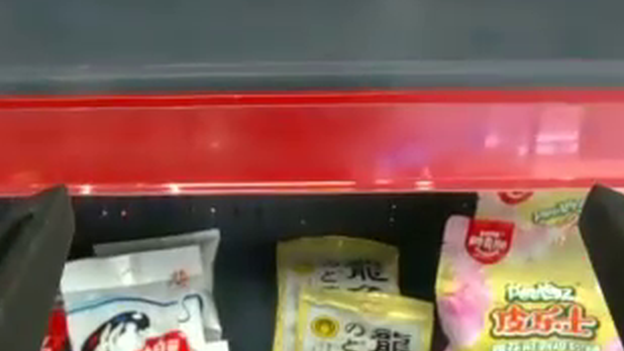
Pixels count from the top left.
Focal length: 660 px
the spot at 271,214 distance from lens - 72.5 cm
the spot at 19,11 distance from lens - 30.9 cm
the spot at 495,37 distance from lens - 28.8 cm
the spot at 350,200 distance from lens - 72.1 cm
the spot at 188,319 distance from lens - 61.7 cm
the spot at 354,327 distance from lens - 63.9 cm
